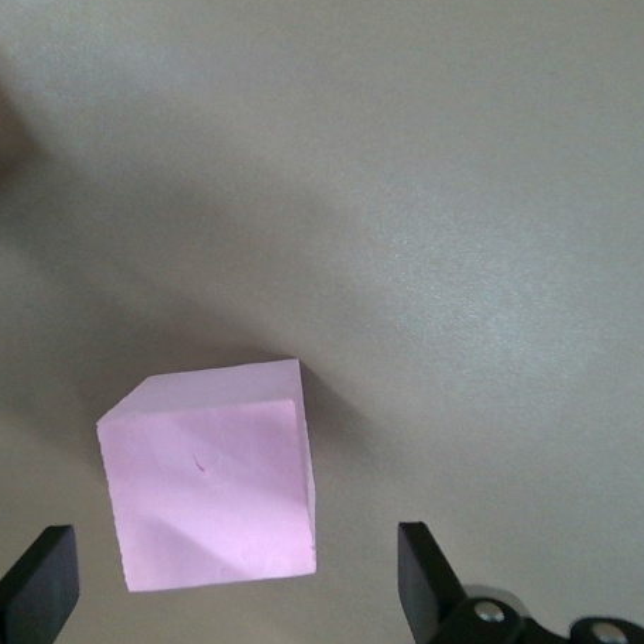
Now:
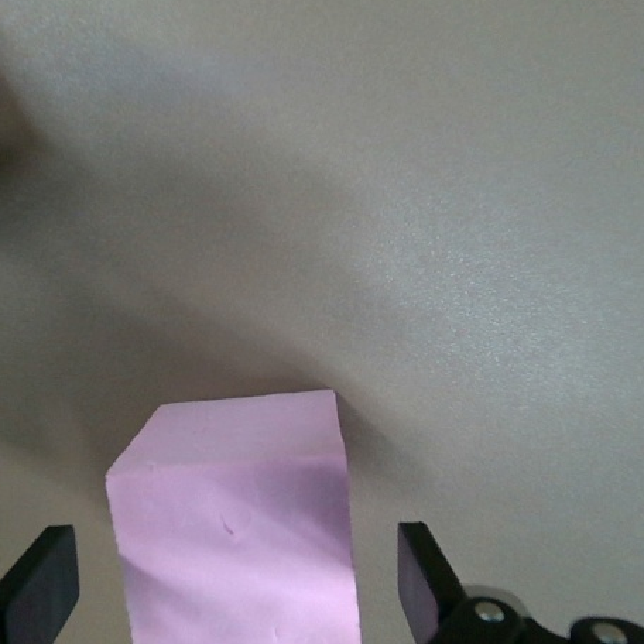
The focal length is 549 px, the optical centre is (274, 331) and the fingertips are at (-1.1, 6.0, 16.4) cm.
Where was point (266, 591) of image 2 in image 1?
[233, 519]
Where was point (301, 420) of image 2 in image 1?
[265, 380]
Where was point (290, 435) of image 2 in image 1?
[253, 391]
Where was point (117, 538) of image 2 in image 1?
[108, 476]
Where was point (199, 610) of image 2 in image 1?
[178, 537]
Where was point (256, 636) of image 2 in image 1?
[226, 559]
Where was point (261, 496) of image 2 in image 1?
[225, 438]
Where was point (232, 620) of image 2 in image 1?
[206, 546]
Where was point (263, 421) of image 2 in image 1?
[233, 383]
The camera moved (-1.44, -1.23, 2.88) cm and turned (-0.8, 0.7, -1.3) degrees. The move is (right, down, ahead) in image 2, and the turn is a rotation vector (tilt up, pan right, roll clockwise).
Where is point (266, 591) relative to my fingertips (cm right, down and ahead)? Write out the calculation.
Match in image 1: (233, 519)
Lens distortion: small
Corrected for the turn = (233, 519) rotated by (0.8, -0.7, 1.3) degrees = (222, 510)
Disparity in y = 510 - 591 = -81 px
Pixels from centre = 510 - 331 = 179 px
Depth = (focal length × move down - pixels from centre × move ahead) / disparity = (549 × (-1.23) - 179 × 2.88) / (-81) = (-675.27 - 515.52) / (-81) = -1190.79 / (-81) = 14.7 cm
Right of the camera = (x - centre x) × depth / focal length = (266 - 274) × 14.7 / 549 = -0.2 cm
Down from the camera = (y - centre y) × depth / focal length = (591 - 331) × 14.7 / 549 = 7.0 cm
Offset = (right, down, depth) - fingertips = (-0.2, 7.0, 14.7) - (-1.1, 6.0, 16.4) = (0.9, 1.0, -1.7) cm
Would the fingertips close on that exact spot? yes
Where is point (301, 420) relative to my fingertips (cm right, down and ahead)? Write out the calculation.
Match in image 1: (265, 380)
Lens distortion: small
Corrected for the turn = (265, 380) rotated by (0.8, -0.7, 1.3) degrees = (257, 372)
Disparity in y = 372 - 420 = -48 px
Pixels from centre = 372 - 331 = 41 px
Depth = (focal length × move down - pixels from centre × move ahead) / disparity = (549 × (-1.23) - 41 × 2.88) / (-48) = (-675.27 - 118.08) / (-48) = -793.35 / (-48) = 16.5 cm
Right of the camera = (x - centre x) × depth / focal length = (301 - 274) × 16.5 / 549 = 0.8 cm
Down from the camera = (y - centre y) × depth / focal length = (420 - 331) × 16.5 / 549 = 2.7 cm
Offset = (right, down, depth) - fingertips = (0.8, 2.7, 16.5) - (-1.1, 6.0, 16.4) = (1.9, -3.3, 0.1) cm
Would the fingertips close on that exact spot? no
